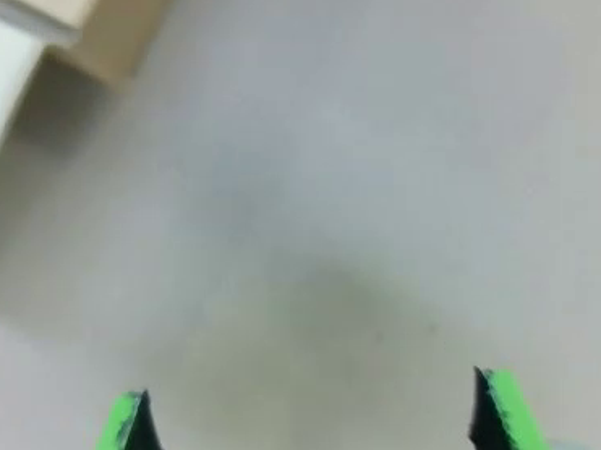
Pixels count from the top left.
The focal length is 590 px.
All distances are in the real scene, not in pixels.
Prompt: how far away is the spot at pixel (x=509, y=267) from the spot at pixel (x=248, y=13)
Response: 17.9cm.

Prompt: Camera distance of the spot at pixel (x=248, y=13)?
Response: 26.3cm.

Prompt: What depth would a depth sensor at the camera report for the spot at pixel (x=509, y=267)?
Response: 28.7cm.

Prompt: In this photo, does the spot at pixel (x=454, y=59) lie less than 20cm from the point the shot was taken from? Reply YES or NO.
Response: NO.

